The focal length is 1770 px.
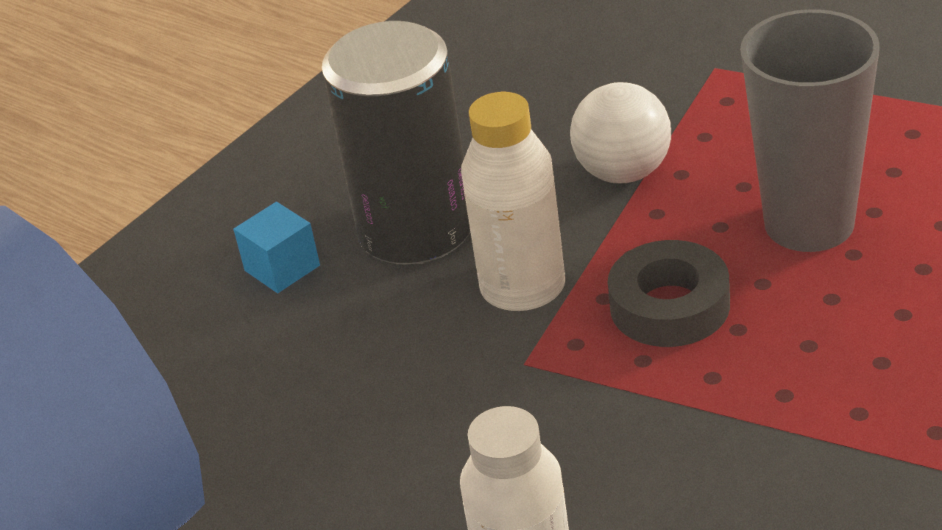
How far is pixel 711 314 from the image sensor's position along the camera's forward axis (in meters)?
0.896

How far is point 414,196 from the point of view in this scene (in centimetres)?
94.2

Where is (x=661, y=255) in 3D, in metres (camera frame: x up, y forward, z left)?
(0.005, 0.927, -0.100)

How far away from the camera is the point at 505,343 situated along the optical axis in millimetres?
919

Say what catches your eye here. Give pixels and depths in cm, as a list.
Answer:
- bottle (511, 475): 73.8 cm

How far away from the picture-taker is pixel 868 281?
921 millimetres

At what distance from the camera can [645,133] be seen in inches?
38.27

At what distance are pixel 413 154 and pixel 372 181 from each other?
2.9 centimetres

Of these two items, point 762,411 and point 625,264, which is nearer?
point 762,411

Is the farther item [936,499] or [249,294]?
[249,294]

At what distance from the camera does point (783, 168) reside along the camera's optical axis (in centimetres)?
90.8

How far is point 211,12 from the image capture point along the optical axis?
2691 mm

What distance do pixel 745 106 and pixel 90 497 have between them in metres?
0.733

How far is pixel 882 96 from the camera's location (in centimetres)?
104.1

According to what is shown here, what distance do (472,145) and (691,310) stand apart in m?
0.138

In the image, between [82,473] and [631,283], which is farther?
[631,283]

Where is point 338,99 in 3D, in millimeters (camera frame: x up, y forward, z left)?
(86, 913, 68)

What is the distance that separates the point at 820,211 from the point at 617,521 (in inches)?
8.41
